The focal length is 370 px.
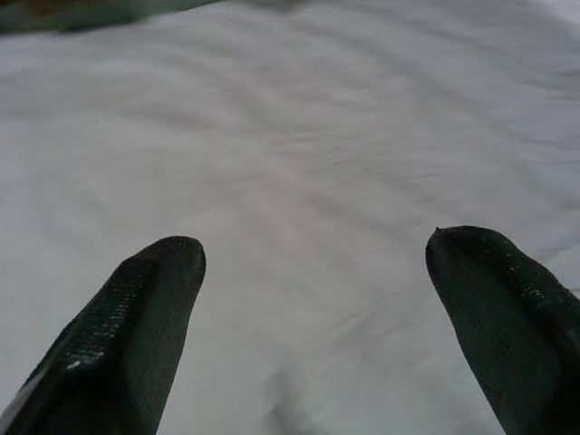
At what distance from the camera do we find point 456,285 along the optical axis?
0.087m

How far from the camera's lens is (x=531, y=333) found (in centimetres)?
6.1

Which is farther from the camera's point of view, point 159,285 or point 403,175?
point 403,175

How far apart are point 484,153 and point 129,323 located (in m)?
0.451

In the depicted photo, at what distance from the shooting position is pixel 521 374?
0.065 meters

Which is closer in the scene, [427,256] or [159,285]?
[159,285]

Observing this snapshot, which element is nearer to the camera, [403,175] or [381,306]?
[381,306]

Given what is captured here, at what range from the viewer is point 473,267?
7.9cm

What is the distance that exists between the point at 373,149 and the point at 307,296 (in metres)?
0.224

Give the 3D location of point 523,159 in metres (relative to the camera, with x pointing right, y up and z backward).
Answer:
(0.258, 0.066, -0.408)

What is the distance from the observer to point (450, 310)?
0.092 meters

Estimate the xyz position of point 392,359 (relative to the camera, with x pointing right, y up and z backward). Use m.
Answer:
(0.073, -0.104, -0.268)

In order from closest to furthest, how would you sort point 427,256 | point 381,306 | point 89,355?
point 89,355, point 427,256, point 381,306

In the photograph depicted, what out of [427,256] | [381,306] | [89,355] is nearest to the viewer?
[89,355]

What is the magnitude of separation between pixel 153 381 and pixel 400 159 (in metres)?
0.420

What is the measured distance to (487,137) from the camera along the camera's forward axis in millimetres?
443

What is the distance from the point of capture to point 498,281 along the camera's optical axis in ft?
0.230

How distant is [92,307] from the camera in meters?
0.065

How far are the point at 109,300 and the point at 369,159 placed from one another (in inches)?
16.46

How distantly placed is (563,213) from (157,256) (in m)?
0.387

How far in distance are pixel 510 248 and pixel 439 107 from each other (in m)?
0.472

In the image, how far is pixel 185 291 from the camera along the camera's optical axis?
90mm

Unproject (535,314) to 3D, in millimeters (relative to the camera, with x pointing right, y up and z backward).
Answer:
(41, -16, -61)
